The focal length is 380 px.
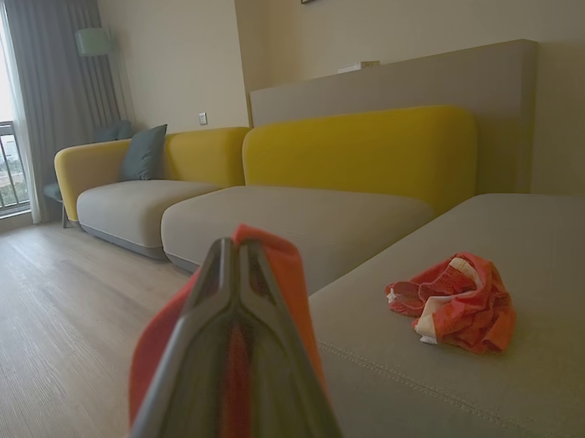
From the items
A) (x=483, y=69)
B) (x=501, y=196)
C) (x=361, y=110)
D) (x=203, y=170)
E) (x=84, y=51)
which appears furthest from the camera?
(x=84, y=51)

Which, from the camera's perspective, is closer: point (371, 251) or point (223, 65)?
point (371, 251)

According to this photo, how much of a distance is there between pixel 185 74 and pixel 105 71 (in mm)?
1131

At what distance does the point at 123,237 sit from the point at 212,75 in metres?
1.252

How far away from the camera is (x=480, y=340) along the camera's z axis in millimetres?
555

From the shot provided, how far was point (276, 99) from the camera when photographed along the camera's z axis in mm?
2153

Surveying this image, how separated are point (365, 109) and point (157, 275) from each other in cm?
129.3

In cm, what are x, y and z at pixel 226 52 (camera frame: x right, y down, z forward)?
(-43.1, -108.3, 234.4)

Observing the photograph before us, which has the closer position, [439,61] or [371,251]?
[371,251]

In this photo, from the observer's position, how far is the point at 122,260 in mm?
2033

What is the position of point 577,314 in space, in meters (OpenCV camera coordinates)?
(0.431, 0.146, 0.617)

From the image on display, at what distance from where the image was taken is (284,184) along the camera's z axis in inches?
74.32

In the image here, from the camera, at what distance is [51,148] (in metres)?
3.002

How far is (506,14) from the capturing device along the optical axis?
1.660m

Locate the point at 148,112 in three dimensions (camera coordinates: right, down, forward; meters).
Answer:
(-1.257, -0.930, 3.096)

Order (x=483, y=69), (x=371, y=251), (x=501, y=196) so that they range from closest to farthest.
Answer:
(x=371, y=251)
(x=501, y=196)
(x=483, y=69)

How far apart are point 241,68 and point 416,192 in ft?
4.730

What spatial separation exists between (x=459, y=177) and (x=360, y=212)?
415 millimetres

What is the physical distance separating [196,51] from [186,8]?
0.305 metres

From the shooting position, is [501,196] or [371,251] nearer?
[371,251]

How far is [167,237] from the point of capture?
67.83 inches

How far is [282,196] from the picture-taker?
1599mm

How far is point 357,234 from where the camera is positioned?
44.36 inches
